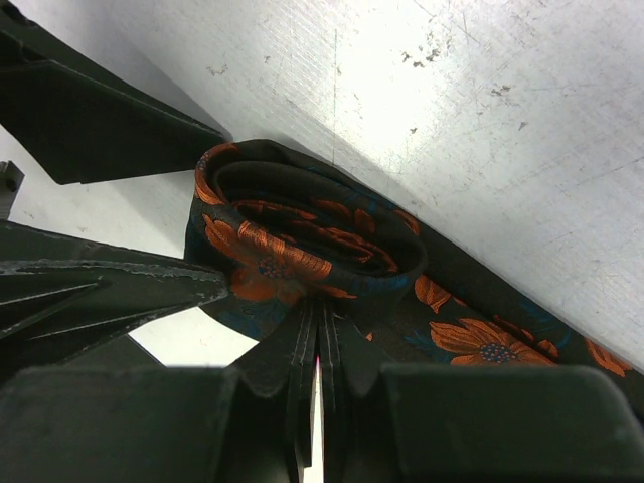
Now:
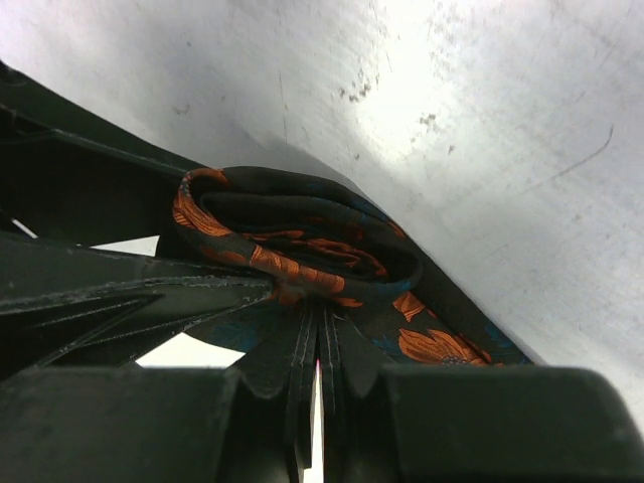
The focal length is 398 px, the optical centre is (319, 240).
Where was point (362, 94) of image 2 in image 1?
[429, 60]
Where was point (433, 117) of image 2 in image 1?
[507, 88]
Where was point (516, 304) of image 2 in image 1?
[571, 296]
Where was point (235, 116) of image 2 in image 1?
[279, 79]
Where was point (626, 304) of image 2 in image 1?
out of view
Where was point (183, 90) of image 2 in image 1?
[221, 47]
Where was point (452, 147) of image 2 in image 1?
[524, 123]
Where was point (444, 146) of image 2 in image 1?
[515, 121]
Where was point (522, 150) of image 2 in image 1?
[605, 129]
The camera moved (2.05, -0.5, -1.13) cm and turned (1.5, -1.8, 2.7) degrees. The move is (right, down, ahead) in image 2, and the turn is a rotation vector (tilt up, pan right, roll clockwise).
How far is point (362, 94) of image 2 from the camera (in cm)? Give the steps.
Match in image 1: (429, 60)
Lens distortion: small
Corrected for the turn = (429, 60) rotated by (-1.5, 1.8, -2.7) degrees = (433, 66)
Shift in x = 433 - 362 = 71 px
Pixels from centre = 433 - 319 = 114 px
Depth = (focal length * move right - pixels from centre * move ahead) / shift = (398 * 2.05 - 114 * (-1.13)) / 71 = (815.9 - (-128.82)) / 71 = 944.72 / 71 = 13.3 cm
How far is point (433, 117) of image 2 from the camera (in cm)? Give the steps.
Match in image 1: (507, 88)
Lens distortion: small
Corrected for the turn = (507, 88) rotated by (-1.5, 1.8, -2.7) degrees = (513, 89)
Shift in x = 513 - 433 = 80 px
Pixels from centre = 513 - 319 = 194 px
Depth = (focal length * move right - pixels from centre * move ahead) / shift = (398 * 2.05 - 194 * (-1.13)) / 80 = (815.9 - (-219.22)) / 80 = 1035.12 / 80 = 12.9 cm
